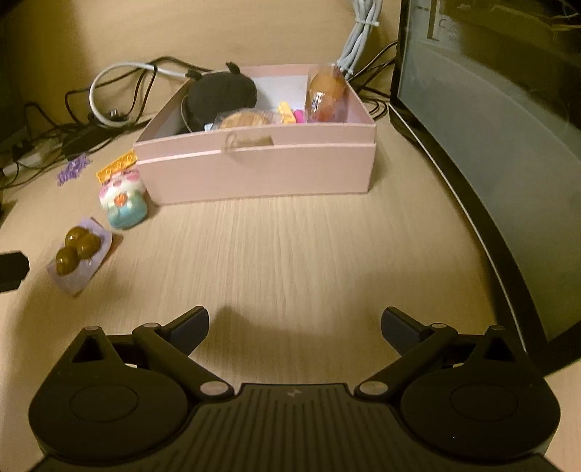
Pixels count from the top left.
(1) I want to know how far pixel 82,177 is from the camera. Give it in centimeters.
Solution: 28.1 centimeters
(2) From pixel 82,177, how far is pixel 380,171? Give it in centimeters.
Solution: 37.5 centimeters
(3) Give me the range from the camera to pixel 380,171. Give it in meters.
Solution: 0.254 meters
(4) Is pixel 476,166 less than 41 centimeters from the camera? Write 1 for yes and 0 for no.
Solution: 1
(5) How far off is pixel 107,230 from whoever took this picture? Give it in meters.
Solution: 0.217 meters
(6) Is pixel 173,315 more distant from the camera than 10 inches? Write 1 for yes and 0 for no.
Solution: 0
